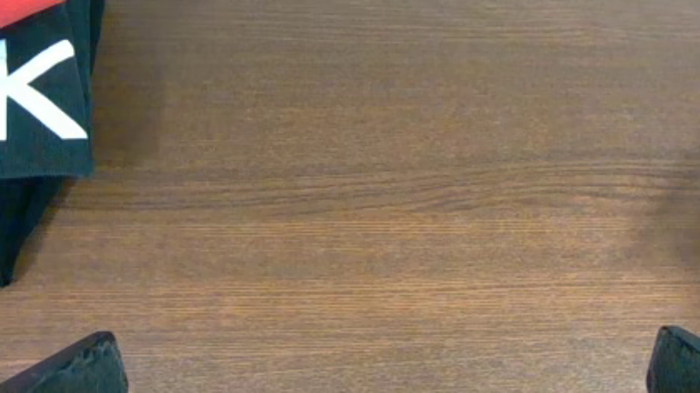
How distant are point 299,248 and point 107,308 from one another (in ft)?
0.435

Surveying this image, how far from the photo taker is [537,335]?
0.369 meters

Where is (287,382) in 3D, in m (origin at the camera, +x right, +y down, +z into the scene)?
(-0.039, 0.119, 0.358)

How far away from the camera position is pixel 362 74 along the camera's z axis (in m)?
0.469

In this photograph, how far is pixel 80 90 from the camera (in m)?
0.393

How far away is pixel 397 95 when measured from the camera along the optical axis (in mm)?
459

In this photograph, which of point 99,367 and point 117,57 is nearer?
point 99,367

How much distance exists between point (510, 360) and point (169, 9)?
41.7cm

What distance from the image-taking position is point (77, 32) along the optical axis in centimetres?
42.1

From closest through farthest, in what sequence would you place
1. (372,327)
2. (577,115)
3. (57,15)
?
(372,327), (57,15), (577,115)

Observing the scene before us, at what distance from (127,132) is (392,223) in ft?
0.732

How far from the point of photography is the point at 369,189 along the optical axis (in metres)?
0.419

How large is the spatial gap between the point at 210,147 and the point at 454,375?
250mm

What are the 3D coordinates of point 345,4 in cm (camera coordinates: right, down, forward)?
(-0.3, -18.3, 50.6)

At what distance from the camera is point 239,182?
42.2 cm

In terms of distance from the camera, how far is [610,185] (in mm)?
421

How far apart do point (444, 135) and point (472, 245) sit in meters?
0.098

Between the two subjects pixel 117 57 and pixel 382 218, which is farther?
pixel 117 57

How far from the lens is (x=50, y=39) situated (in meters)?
0.393

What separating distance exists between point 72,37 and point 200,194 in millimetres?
146

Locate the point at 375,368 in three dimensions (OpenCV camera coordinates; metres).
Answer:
(0.018, 0.113, 0.361)

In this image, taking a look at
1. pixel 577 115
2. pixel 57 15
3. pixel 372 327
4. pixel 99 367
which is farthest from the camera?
pixel 577 115

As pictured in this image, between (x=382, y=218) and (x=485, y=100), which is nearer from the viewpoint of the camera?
(x=382, y=218)
